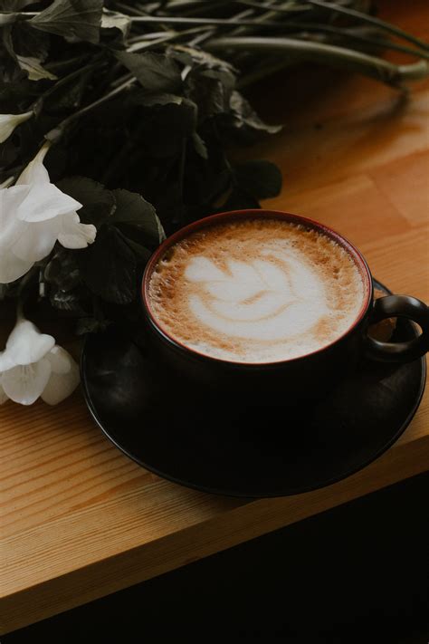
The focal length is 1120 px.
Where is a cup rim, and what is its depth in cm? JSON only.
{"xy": [254, 216], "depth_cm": 51.1}
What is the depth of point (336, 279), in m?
0.484
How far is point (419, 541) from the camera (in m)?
0.572
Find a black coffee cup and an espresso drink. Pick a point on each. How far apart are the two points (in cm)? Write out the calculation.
Black coffee cup: at (299, 368), depth ≈ 44.4 cm
Espresso drink: at (255, 290), depth ≈ 47.8 cm
Difference in the image plane ≈ 3.5 cm
Depth difference = 47.8 - 44.4 = 3.4 cm
Straight-line distance = sqrt(difference in the image plane^2 + depth difference^2) = sqrt(3.5^2 + 3.4^2) = 4.9 cm
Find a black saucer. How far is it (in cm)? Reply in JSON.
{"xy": [249, 429], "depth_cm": 47.8}
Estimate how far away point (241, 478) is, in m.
0.459
